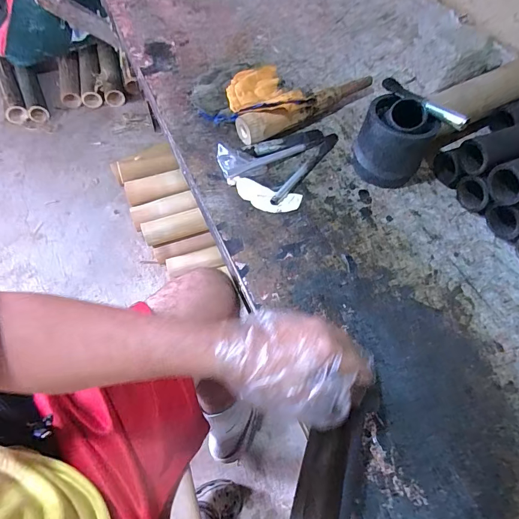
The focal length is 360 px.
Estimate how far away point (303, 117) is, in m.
0.612
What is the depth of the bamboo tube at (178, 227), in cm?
105.0
